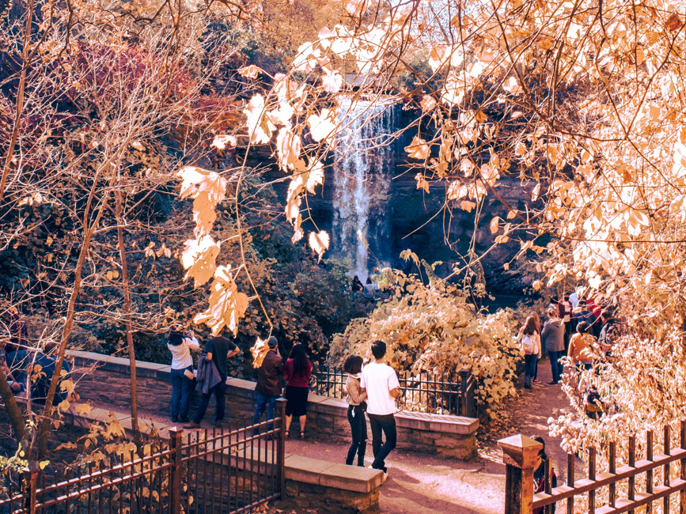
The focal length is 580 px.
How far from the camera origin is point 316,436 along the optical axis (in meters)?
8.77

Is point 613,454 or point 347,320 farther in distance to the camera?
point 347,320

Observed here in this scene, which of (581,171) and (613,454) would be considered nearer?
(613,454)

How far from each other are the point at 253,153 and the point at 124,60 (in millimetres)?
11119

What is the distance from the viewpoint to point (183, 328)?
824 centimetres

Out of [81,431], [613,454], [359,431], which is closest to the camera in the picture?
[613,454]

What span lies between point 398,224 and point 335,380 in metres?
19.8

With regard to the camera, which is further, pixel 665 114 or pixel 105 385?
pixel 105 385

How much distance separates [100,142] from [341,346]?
19.0 feet

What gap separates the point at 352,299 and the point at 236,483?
10416mm

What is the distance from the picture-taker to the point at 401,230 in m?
28.7

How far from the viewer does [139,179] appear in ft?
27.1

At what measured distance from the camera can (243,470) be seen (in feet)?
21.1

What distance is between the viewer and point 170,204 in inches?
566

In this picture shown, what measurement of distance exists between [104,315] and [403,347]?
199 inches

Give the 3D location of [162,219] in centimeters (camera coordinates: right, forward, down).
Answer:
(-446, 1439, -93)

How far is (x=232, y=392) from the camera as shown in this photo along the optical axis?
31.2 feet

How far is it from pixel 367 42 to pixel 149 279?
10.5 metres

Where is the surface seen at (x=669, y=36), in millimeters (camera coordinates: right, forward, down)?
(2696, 4799, -1818)

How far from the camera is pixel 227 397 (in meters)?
9.58

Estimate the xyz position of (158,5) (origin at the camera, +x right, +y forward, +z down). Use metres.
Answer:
(-3.83, 12.10, -5.24)

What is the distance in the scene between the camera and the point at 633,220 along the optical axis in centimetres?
355

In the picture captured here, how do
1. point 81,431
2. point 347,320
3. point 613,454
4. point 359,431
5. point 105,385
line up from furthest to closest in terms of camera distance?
1. point 347,320
2. point 105,385
3. point 81,431
4. point 359,431
5. point 613,454
